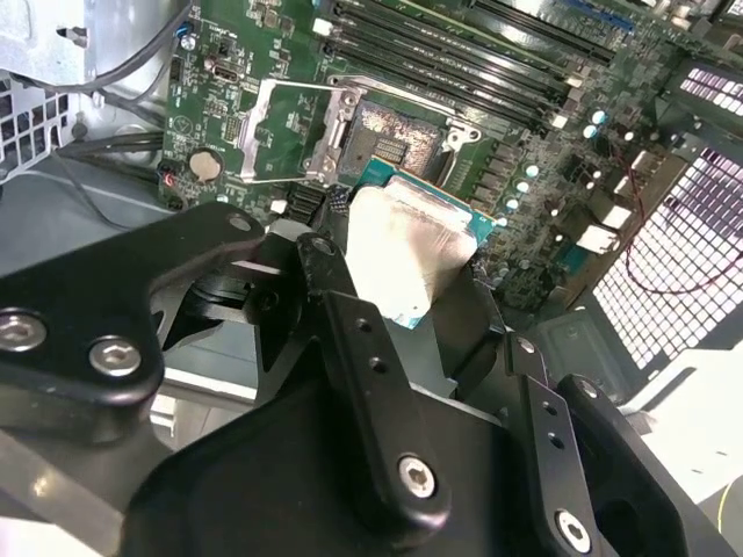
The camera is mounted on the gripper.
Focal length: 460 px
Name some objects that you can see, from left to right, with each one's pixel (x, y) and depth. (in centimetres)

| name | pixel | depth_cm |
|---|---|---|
| black cable | [115, 100] | 30.1 |
| black cable | [138, 59] | 22.7 |
| black RAM slot | [362, 53] | 26.7 |
| black RAM slot | [401, 46] | 26.5 |
| black RAM slot | [510, 15] | 25.1 |
| green motherboard | [524, 113] | 28.5 |
| black RAM slot | [532, 94] | 27.8 |
| black RAM slot | [546, 84] | 27.4 |

